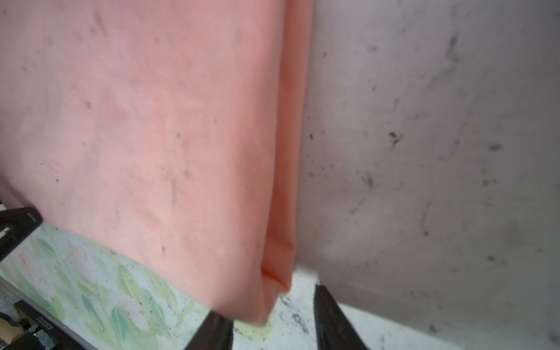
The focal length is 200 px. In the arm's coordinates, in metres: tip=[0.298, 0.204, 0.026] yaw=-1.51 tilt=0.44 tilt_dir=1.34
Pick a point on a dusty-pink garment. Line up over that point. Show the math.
Dusty-pink garment: pixel (152, 95)
Where the gripper would land: (272, 296)
Error right in the image ≈ -0.044 m
Error up in the image ≈ 0.084 m
Image right, in the arm's axes = (cos(yaw), sin(yaw)) = (cos(-1.51), sin(-1.51)) = (0.061, -0.998)
Image up, in the arm's axes = (-sin(yaw), cos(yaw)) = (0.998, 0.061)
Move = error right × image right + error up × image up = -0.044 × (0.061, -0.998) + 0.084 × (0.998, 0.061) = (0.081, 0.049) m
Target = tip + move = (0.298, 0.204) + (0.081, 0.049) = (0.379, 0.253) m
Length of the move = √(0.081² + 0.049²) = 0.095 m
Already lined up (within 0.02 m)? 0.095 ≥ 0.02, so no
